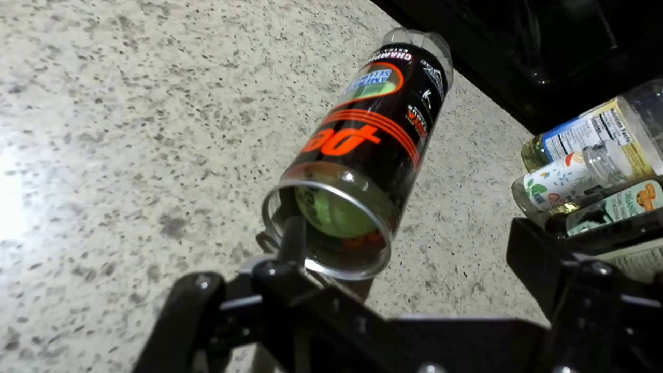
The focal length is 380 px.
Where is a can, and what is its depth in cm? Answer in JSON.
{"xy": [346, 182], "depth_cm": 19.0}
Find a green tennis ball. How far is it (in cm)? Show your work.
Location: (337, 218)
Opposite edges: (295, 196), (368, 233)
Size in the image = sqrt((368 - 295)^2 + (233 - 196)^2) = 82 px
Actual size ≈ 4.6 cm
Depth = focal length * actual size / size in the image = 380 * 4.6 / 82 = 21.3 cm
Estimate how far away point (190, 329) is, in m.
0.089
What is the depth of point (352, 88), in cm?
26.1
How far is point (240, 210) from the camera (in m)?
0.232
